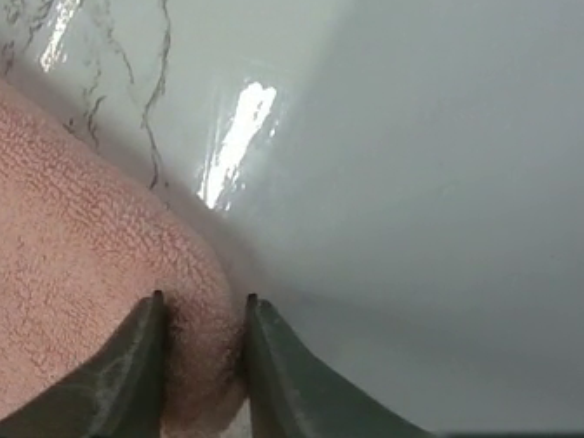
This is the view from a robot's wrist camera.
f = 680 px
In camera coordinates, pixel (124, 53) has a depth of 0.16m.
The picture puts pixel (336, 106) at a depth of 0.14m.
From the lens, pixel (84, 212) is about 0.16m away.
